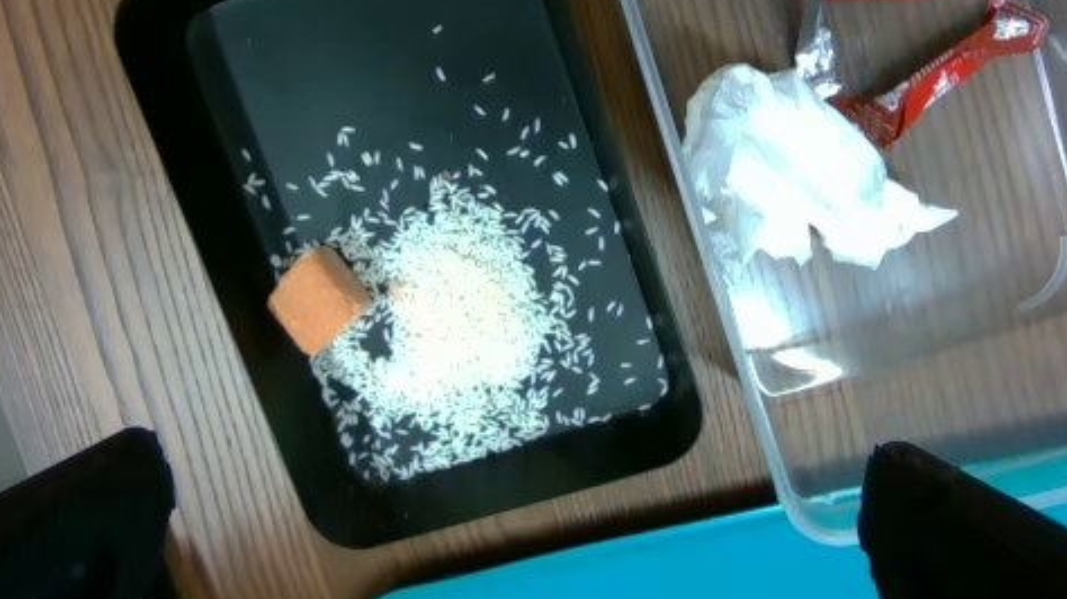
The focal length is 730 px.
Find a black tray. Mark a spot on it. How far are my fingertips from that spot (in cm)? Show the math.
Where the fingertips would meet: at (511, 470), depth ≈ 9.5 cm
Black tray: at (165, 19), depth ≈ 32.7 cm
Forward = object depth − fingertip depth = 32.7 − 9.5 = 23.2 cm
Right of the fingertips ≈ -15.8 cm
Down from the fingertips ≈ -12.0 cm
Total distance = √(forward² + right² + down²) = √(23.2² + (-15.8)² + (-12.0)²) = 30.5 cm
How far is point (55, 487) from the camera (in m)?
0.07
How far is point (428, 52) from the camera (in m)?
0.33
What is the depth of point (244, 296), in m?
0.34
